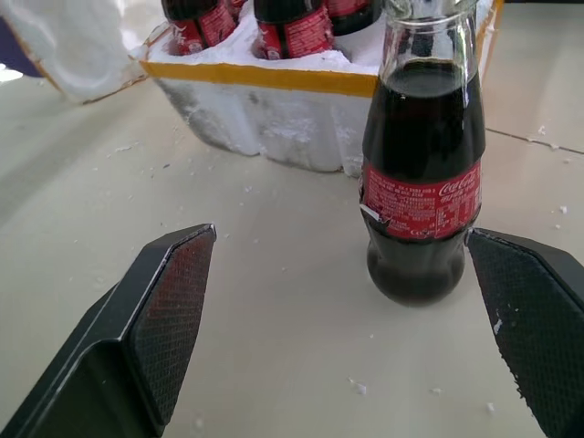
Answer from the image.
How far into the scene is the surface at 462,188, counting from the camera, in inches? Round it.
6 inches
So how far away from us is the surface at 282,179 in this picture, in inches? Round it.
12 inches
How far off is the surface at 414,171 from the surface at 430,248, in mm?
44 millimeters
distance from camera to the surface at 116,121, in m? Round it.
0.46 meters
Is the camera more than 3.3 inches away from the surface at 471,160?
Yes
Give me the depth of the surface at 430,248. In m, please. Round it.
0.16 meters
